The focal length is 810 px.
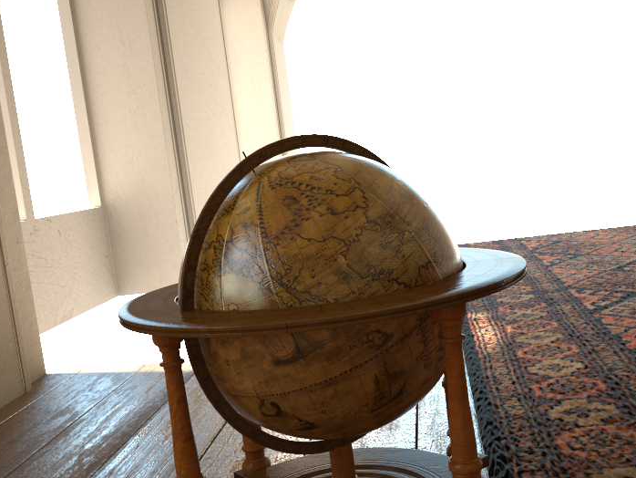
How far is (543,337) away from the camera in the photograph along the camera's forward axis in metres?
5.32

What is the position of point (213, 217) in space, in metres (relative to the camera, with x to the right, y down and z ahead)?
(-0.30, -0.06, 2.34)

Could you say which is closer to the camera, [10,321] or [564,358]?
[564,358]

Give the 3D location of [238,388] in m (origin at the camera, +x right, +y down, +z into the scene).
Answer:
(-0.23, 0.43, 2.30)

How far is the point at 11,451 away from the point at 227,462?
1374mm

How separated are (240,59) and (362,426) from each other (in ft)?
51.9

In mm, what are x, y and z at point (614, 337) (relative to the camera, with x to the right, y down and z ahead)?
(1864, 617, 5129)

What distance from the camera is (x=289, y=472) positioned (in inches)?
116

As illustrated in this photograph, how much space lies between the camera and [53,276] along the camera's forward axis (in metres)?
8.41

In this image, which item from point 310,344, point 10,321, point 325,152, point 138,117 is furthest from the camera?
point 138,117

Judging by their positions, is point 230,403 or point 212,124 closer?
point 230,403

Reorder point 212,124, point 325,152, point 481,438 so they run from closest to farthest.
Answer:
point 325,152 → point 481,438 → point 212,124

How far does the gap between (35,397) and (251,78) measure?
12806mm

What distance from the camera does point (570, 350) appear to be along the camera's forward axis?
493 cm

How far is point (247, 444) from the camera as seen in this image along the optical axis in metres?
3.06

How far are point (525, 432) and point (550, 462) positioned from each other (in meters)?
0.38

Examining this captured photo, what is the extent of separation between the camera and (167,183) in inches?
387

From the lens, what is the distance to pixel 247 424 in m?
2.41

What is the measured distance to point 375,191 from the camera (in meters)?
2.30

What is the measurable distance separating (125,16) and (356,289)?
8.37m

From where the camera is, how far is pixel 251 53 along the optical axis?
17.4 meters

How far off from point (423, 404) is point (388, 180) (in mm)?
2241

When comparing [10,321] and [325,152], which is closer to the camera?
[325,152]
